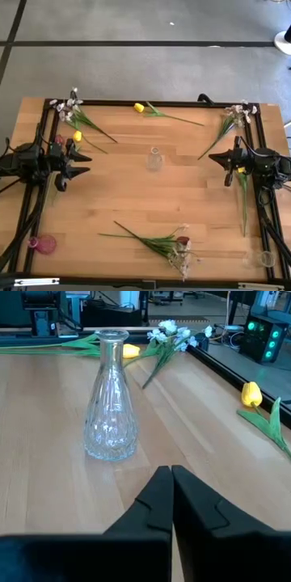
Say whether the vase at 110,396 is located less than 0.7 meters from the camera that shot this. Yes
I want to know how far the spot at 275,319 is from the camera. That's 3.27 meters.
Tell me the distance from the camera to the spot at 117,418. Roughly 0.30 meters from the viewpoint.
How far is the spot at 202,314 from where the picture was taken? The spot at 202,314 sits about 4.89 meters away.
What's the distance from my viewpoint to the spot at 149,524? Maybe 0.06 meters.
What's the depth of the spot at 150,486 in this frame? Maybe 0.08 meters.
What's the camera depth reading for the spot at 222,330? 4.02 meters, roughly.
